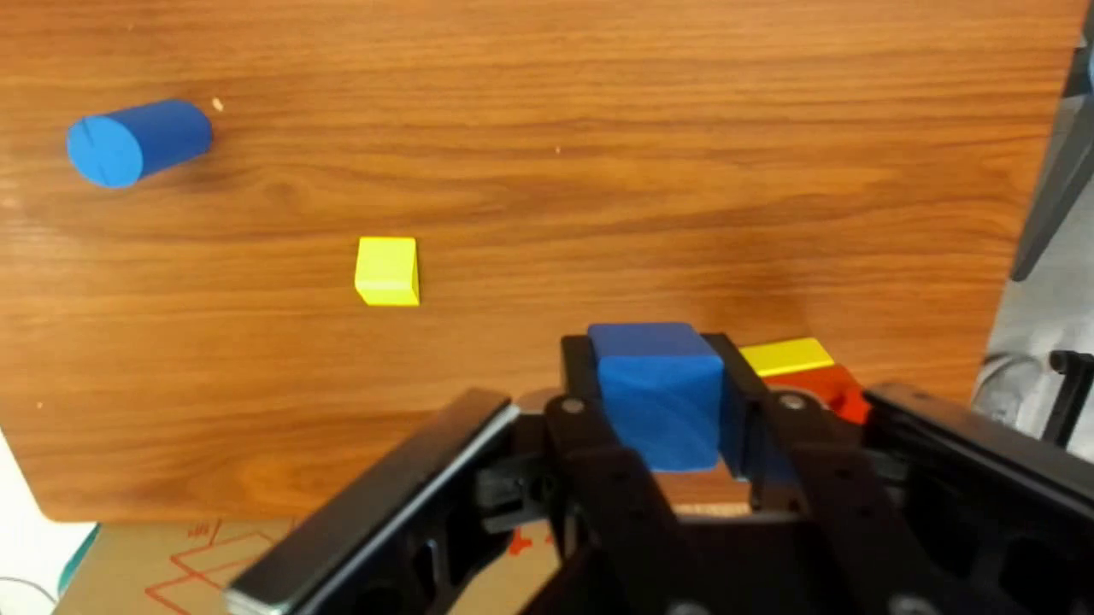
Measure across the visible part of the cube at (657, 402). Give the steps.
Physical span ≈ 4.0 cm
Edges: (655, 323), (660, 471)
Span in pixels = √((660 - 655)² + (471 - 323)²) = 148 px
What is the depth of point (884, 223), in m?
0.331
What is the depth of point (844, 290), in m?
0.349
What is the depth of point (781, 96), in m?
0.302
